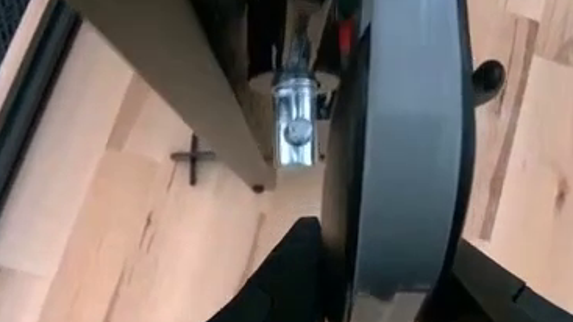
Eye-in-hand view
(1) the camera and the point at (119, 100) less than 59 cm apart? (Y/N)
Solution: Y
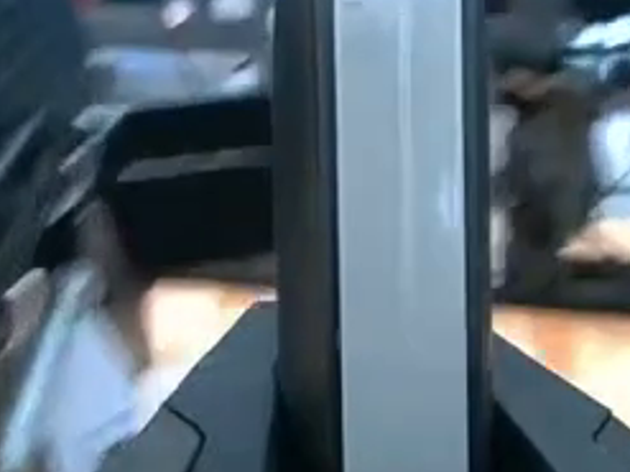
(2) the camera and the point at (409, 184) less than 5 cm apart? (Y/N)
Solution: N
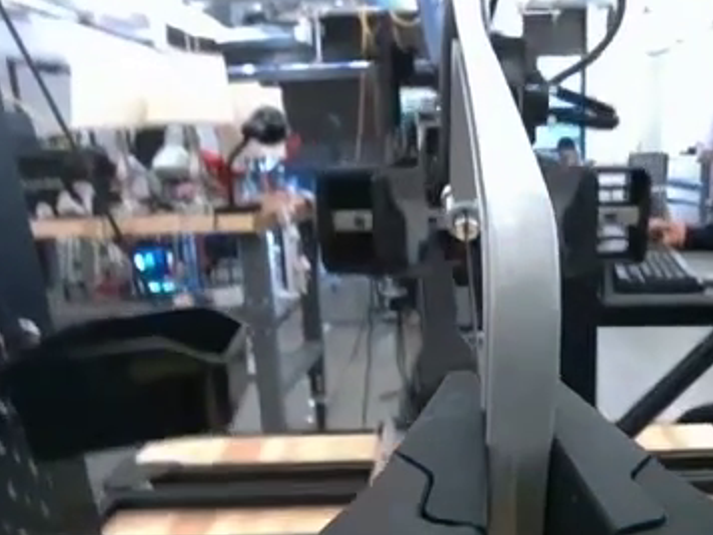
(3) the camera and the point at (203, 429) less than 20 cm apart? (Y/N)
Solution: N
